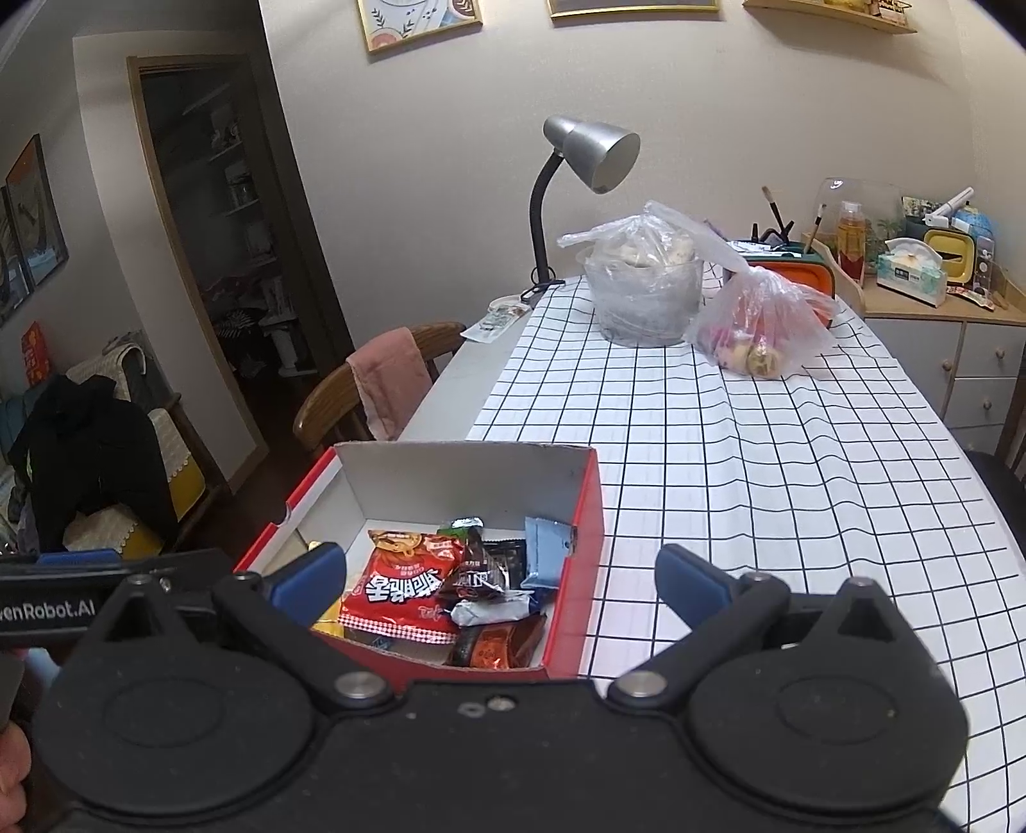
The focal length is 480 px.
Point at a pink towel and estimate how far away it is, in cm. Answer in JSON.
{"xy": [390, 371], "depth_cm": 93.5}
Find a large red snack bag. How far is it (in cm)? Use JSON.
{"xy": [393, 600], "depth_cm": 36.8}
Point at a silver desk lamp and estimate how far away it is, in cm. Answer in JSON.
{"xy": [600, 151], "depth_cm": 69.4}
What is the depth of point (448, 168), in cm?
102.4
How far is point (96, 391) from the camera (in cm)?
127.7
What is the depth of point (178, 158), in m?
2.335
